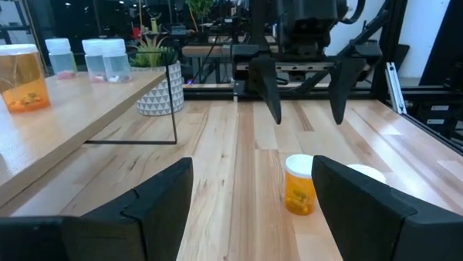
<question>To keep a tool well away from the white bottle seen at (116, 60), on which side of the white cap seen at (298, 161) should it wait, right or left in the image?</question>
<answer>Right.</answer>
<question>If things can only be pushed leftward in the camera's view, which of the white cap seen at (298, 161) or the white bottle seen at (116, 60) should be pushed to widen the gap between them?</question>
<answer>The white bottle.</answer>
